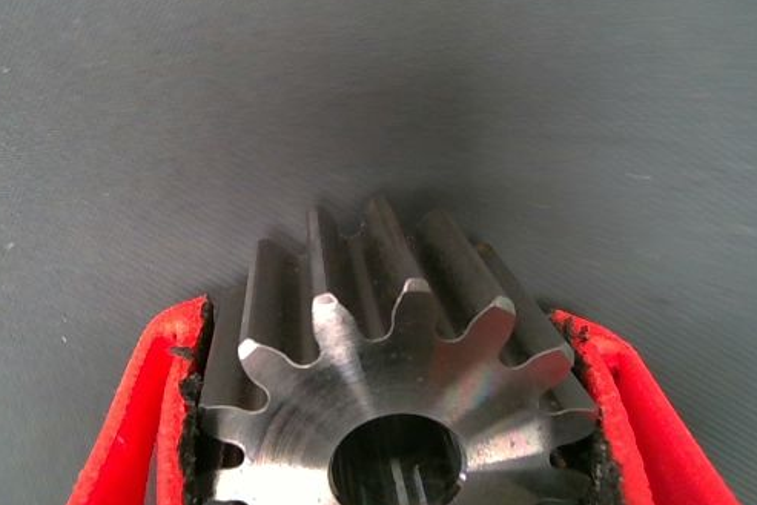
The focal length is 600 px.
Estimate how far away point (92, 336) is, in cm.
11.3
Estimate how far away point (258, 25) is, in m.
0.102
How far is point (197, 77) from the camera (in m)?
0.103
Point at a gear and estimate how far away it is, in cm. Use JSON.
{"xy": [395, 396], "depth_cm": 7.0}
